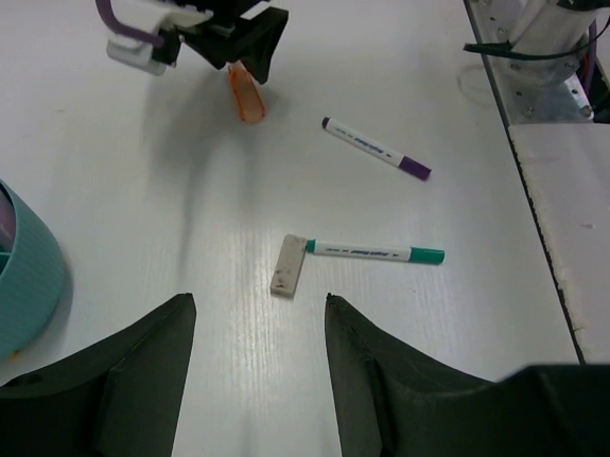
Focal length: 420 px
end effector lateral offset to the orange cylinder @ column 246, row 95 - Left: 2 centimetres
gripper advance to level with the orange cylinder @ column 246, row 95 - 34 centimetres
